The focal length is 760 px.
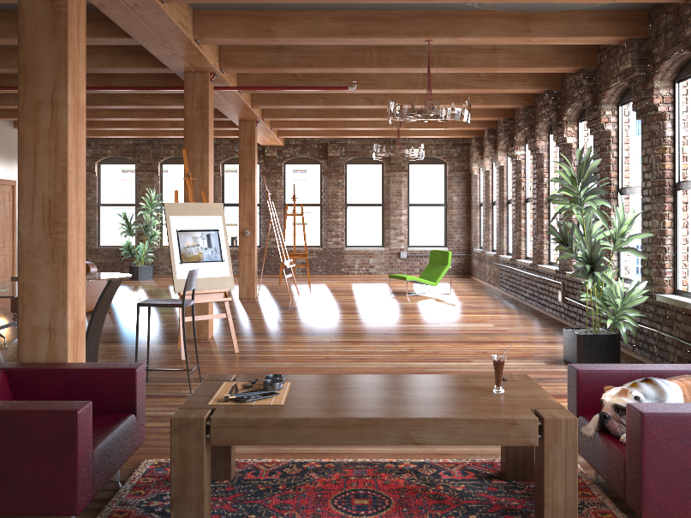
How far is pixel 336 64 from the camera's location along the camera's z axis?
8.60m

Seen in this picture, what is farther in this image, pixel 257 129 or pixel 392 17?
pixel 257 129

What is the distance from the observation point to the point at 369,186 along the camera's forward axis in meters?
18.1

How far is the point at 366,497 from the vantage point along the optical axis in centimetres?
383

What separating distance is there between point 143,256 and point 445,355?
11353 mm

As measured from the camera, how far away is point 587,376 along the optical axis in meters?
4.09

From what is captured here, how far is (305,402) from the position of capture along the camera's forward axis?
356 centimetres

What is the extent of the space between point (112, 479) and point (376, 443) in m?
1.67

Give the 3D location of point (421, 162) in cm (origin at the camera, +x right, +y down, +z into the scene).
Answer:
(182, -231, 1800)

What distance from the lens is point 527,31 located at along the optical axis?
713 centimetres

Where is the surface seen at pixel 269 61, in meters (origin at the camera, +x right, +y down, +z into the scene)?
(-0.88, -2.27, 8.60)

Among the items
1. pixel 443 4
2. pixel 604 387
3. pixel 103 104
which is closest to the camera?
pixel 604 387

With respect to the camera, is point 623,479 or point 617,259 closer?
point 623,479

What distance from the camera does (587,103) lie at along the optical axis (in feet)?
28.4

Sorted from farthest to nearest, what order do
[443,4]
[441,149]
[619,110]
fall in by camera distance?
[441,149] > [619,110] > [443,4]

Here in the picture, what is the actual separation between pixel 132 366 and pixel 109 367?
12cm

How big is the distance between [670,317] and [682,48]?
237 centimetres

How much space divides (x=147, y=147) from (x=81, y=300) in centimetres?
1373

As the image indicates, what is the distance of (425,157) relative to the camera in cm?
1799

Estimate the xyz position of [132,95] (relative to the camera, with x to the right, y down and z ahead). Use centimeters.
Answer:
(-328, -251, 1152)

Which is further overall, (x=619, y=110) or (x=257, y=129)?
(x=257, y=129)

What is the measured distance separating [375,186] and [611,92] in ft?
32.9

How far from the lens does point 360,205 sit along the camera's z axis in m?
18.0
